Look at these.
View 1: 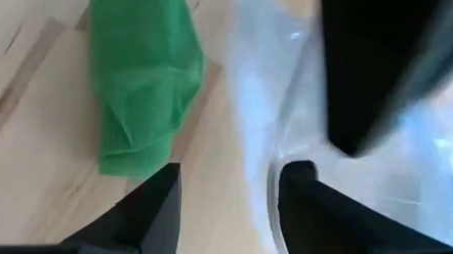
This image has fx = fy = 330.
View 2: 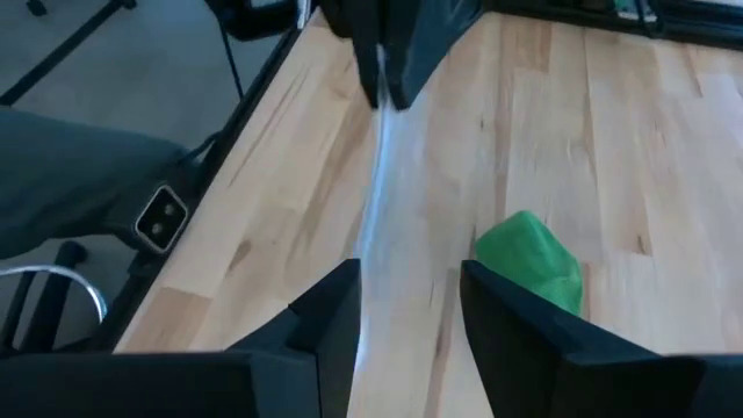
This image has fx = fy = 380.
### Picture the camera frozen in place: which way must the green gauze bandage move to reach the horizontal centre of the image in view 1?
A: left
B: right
B

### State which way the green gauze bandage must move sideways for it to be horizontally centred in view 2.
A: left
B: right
A

